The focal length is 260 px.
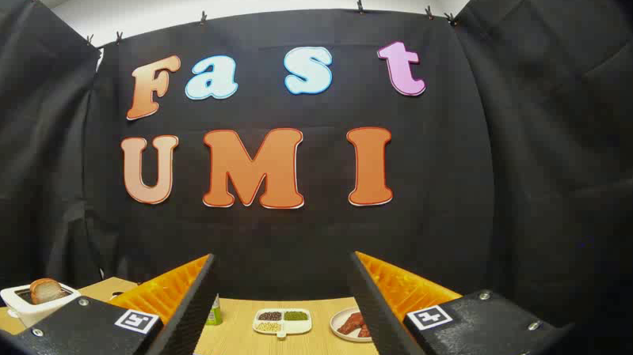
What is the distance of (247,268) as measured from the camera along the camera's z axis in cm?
88.6

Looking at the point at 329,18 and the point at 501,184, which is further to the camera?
the point at 329,18

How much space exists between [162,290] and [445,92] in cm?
117.0

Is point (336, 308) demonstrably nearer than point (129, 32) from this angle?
Yes

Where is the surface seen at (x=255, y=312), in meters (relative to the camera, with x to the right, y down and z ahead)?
(-0.173, 0.498, 0.703)

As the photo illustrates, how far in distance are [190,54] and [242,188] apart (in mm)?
758

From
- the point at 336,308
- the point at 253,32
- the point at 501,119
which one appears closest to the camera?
the point at 336,308

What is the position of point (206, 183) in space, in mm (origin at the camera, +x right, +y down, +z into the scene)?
(-406, 34, 905)

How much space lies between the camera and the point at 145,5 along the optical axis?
1.211 metres

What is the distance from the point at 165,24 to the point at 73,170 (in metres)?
1.059

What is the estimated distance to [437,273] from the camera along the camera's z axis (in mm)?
880

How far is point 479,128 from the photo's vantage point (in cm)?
93.7

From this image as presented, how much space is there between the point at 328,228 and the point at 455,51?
1.098 meters

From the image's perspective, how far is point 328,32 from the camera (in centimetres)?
98.5

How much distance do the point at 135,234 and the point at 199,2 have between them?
70.10 inches

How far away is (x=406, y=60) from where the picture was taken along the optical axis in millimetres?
979

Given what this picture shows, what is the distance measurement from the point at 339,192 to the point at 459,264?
2.016 ft

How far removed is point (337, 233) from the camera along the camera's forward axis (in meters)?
0.895

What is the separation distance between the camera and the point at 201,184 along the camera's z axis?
90.6 centimetres

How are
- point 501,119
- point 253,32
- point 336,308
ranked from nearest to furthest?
point 336,308 < point 501,119 < point 253,32

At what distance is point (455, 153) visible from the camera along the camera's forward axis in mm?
928

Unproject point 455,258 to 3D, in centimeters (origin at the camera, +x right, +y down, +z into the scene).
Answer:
(55.9, 37.8, 88.2)
